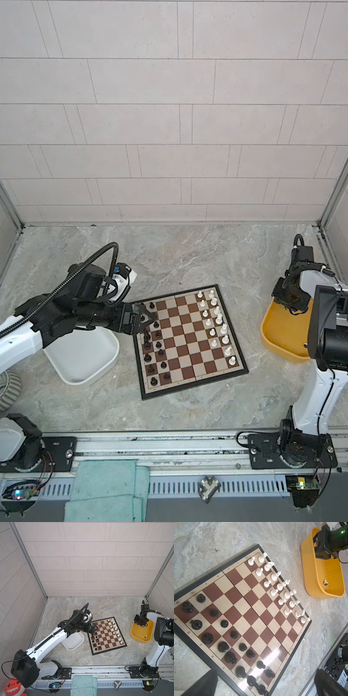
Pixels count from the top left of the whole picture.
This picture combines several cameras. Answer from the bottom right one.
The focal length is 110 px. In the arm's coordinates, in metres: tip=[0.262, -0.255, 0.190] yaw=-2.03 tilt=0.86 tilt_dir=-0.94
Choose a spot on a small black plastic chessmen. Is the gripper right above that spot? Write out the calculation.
Small black plastic chessmen: pixel (223, 646)
Going straight down, the gripper lands at: (227, 657)
Gap right in the image: about -0.011 m
Gap up in the image: about 0.020 m
Image right, in the arm's axes = (cos(yaw), sin(yaw)) = (cos(-2.03), sin(-2.03)) = (-0.443, -0.896)
Image up, in the arm's axes = (-sin(yaw), cos(yaw)) = (0.896, -0.443)
Move = gap right * image right + gap up * image up = -0.011 * (-0.443, -0.896) + 0.020 * (0.896, -0.443) = (0.023, 0.001) m
Target = tip + move = (0.262, -0.255) + (0.023, 0.001) = (0.285, -0.254) m
Length of the move = sqrt(0.023^2 + 0.001^2) = 0.023 m
Lined up (within 0.02 m)? 0.023 >= 0.02, so no
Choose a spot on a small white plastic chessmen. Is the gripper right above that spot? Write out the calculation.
Small white plastic chessmen: pixel (274, 576)
Going straight down, the gripper lands at: (227, 657)
Gap right in the image: about 0.111 m
Gap up in the image: about 0.201 m
Image right, in the arm's axes = (cos(yaw), sin(yaw)) = (cos(-2.03), sin(-2.03)) = (-0.443, -0.896)
Image up, in the arm's axes = (-sin(yaw), cos(yaw)) = (0.896, -0.443)
Move = gap right * image right + gap up * image up = 0.111 * (-0.443, -0.896) + 0.201 * (0.896, -0.443) = (0.131, -0.188) m
Target = tip + move = (0.262, -0.255) + (0.131, -0.188) = (0.393, -0.443) m
Length of the move = sqrt(0.131^2 + (-0.188)^2) = 0.229 m
Lined up (within 0.02 m)? 0.229 >= 0.02, so no
